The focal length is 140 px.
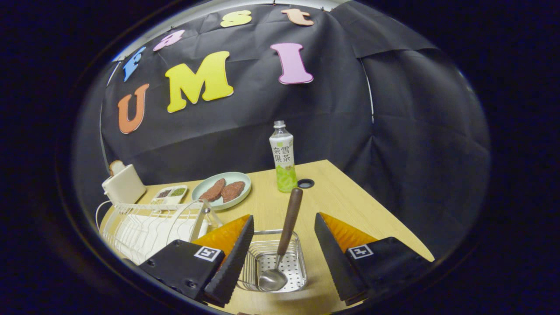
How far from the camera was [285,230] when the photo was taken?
4.64 inches

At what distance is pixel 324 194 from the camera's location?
14.59 inches

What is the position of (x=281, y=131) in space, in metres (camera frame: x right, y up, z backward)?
(-0.007, 0.080, -0.329)

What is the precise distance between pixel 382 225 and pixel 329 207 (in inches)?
5.70

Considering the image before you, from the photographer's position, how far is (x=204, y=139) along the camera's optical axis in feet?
1.86

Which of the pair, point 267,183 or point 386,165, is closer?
point 267,183

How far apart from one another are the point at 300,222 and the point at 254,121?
1.625ft

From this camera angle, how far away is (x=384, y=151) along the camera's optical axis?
628 mm

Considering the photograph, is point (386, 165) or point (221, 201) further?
point (386, 165)

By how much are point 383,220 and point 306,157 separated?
50.2cm

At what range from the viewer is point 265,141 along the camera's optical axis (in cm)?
62.7

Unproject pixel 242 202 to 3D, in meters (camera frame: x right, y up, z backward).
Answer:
(-0.116, -0.133, -0.370)

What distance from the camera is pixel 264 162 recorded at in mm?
661

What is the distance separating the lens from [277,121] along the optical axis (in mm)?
327

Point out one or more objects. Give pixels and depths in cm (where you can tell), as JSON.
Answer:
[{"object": "white toaster", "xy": [124, 183]}, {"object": "white wire dish rack", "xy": [144, 227]}, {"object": "table", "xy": [345, 201], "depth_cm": 32.4}, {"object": "pale green plate", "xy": [238, 178], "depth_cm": 49.5}, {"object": "small perforated metal basket", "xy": [298, 267]}, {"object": "tea bottle", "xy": [283, 162], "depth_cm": 34.7}]

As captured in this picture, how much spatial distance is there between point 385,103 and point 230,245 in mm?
814

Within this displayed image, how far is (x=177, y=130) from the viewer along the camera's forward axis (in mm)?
517

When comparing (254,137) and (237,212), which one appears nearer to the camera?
(237,212)
